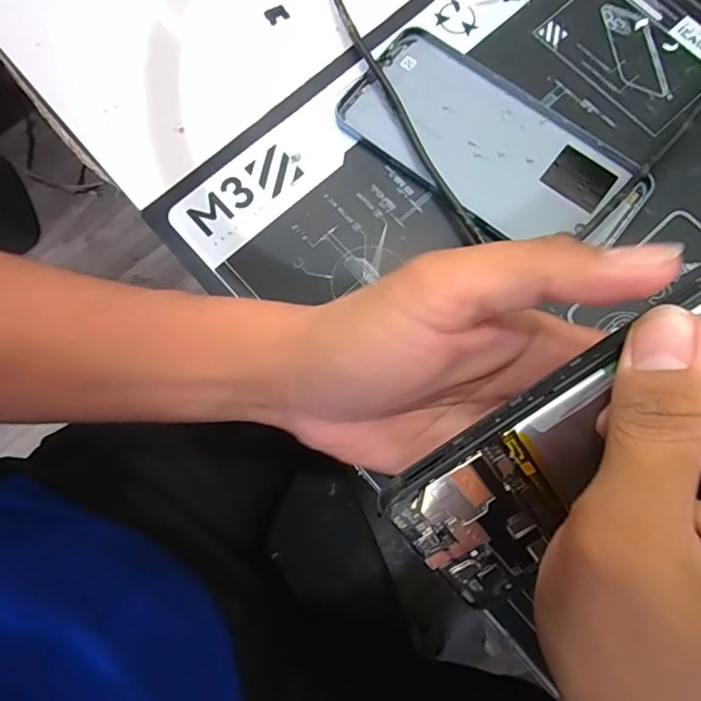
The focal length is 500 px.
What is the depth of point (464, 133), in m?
0.266
